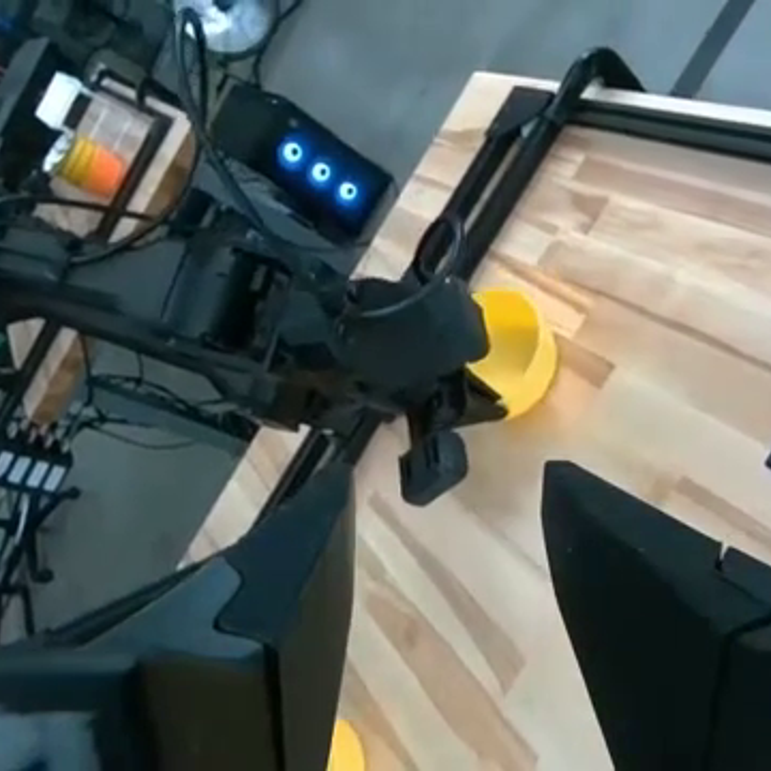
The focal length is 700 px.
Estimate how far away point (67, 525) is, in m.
3.317
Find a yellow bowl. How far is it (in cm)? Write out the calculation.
Pixel: (517, 367)
Edge pixels: (512, 290), (512, 416)
Apparent span = 416 - 290 = 126 px
Real span ~ 10.8 cm
Distance = focal length * real span / apparent span = 700 * 10.8 / 126 = 60.0 cm
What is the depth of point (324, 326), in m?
0.402
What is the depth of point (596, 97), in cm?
65.5
